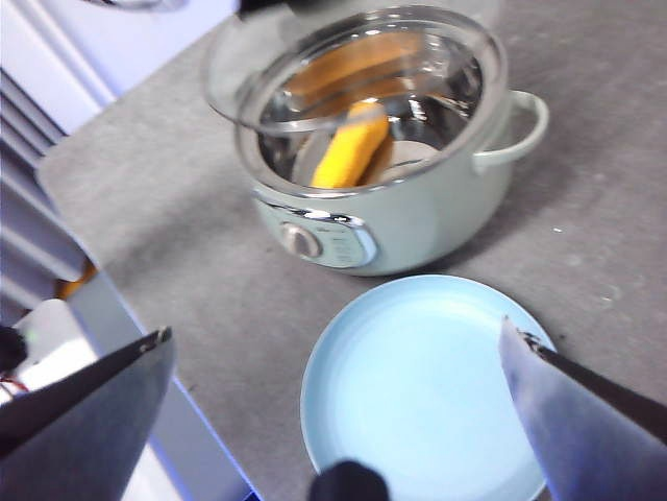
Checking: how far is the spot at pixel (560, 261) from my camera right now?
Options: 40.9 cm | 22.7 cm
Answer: 40.9 cm
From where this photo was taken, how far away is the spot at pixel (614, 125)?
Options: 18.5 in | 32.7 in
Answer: 18.5 in
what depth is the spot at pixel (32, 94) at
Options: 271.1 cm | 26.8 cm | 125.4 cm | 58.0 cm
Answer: 125.4 cm
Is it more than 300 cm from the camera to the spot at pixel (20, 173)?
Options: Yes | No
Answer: No
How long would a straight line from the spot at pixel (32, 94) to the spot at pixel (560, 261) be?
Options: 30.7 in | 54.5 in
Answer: 54.5 in
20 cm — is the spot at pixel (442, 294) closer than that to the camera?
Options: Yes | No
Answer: No
